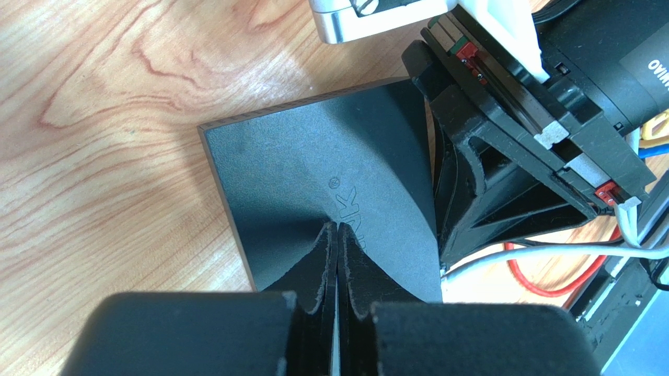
1. Quick one: depth of the spot at (151, 57) (millimeters)? Number only.
127
2. How far is the spot at (308, 283) from where the picture was taken (millimeters)? Number only.
83
3. Measure the spot at (203, 156) to the spot at (604, 273), straight line. Give it in millimeters. Number only.
417
4. Which is farther away in this picture, the spot at (203, 156) or the spot at (384, 245)?
spot at (384, 245)
5. What's the distance between the spot at (574, 286) and the spot at (512, 290) (millimeters)? Number only.
83
6. Measured from the camera, is the spot at (604, 273) farther than the spot at (512, 290)? (yes/no)
yes
7. From this vantage point, how far off is the spot at (574, 286) (millimeters)? Number only.
317
